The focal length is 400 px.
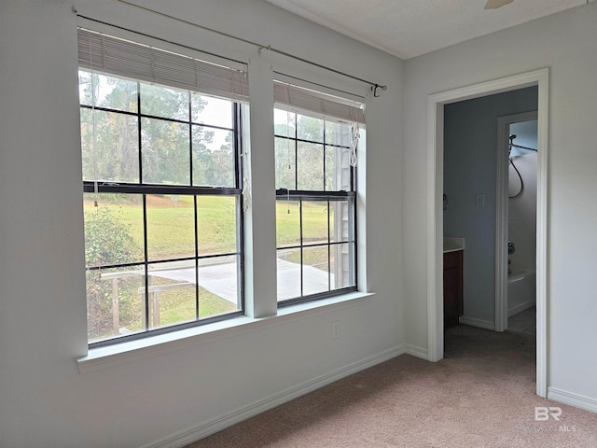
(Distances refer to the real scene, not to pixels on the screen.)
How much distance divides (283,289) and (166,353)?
894 mm

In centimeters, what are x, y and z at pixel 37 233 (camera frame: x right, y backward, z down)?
(-108, -167, 4)

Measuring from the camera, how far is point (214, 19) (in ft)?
7.13

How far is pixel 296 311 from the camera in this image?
2582mm

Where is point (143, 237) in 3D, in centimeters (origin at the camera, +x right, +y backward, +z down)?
(-78, -203, 7)

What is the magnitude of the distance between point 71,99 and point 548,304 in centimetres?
296

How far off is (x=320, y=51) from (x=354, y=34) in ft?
1.04

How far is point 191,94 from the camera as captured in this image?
2.18m

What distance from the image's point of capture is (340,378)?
9.45 ft

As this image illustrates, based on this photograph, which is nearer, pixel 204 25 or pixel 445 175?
pixel 204 25

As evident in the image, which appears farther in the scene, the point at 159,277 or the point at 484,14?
the point at 484,14

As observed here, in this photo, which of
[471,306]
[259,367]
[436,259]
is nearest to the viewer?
[259,367]

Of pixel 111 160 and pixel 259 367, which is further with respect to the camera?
pixel 259 367

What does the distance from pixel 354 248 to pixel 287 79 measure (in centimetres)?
134

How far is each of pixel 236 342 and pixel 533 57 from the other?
2.63 m

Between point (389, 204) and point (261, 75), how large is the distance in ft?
4.90

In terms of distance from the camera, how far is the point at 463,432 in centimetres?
221

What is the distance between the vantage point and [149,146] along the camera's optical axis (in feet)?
6.72

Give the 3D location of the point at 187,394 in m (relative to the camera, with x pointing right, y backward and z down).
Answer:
(-0.58, -2.11, 0.89)

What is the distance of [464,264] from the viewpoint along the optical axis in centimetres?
420

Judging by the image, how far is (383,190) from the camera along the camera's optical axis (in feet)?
10.6

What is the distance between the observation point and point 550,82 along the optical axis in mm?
2584

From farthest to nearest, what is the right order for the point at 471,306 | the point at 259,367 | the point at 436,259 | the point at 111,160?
the point at 471,306
the point at 436,259
the point at 259,367
the point at 111,160
